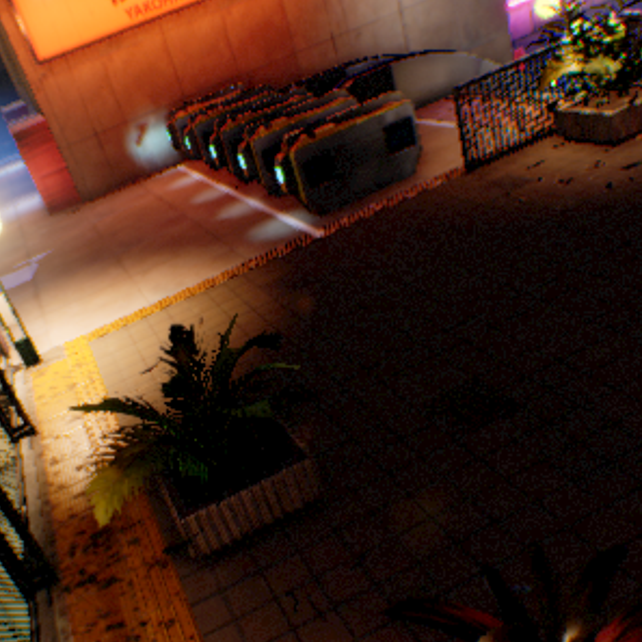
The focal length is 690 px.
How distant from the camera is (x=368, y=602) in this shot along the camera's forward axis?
4145 mm

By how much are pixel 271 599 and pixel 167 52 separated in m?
14.9

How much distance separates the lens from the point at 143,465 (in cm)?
446

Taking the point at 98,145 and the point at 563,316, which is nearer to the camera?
the point at 563,316

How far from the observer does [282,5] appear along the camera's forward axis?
17.3m

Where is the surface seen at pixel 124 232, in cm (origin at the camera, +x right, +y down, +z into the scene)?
(-388, -168, 1327)

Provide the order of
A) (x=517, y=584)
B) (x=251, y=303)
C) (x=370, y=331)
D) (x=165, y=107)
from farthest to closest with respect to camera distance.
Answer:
1. (x=165, y=107)
2. (x=251, y=303)
3. (x=370, y=331)
4. (x=517, y=584)

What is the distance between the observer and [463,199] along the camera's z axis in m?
9.71

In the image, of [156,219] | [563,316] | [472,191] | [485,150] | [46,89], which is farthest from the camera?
[46,89]

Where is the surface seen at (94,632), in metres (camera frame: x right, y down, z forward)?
(-1.56, 2.13, 4.39)

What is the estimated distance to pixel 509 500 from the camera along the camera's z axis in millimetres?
4645

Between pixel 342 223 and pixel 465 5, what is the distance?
11.9 m

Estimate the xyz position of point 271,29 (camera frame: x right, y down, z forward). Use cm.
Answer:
(-133, -690, 1737)

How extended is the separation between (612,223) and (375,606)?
536cm

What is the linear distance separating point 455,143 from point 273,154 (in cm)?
297

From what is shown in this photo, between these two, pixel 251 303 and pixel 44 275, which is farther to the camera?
pixel 44 275

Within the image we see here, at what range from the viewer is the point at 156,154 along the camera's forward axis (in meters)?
17.0

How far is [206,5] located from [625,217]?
12123 mm

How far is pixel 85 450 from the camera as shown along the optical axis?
6509mm

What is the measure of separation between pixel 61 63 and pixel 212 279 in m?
8.96

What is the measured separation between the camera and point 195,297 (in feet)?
30.5

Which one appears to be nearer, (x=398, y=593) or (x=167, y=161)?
(x=398, y=593)

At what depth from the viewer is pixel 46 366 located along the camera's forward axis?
862 cm
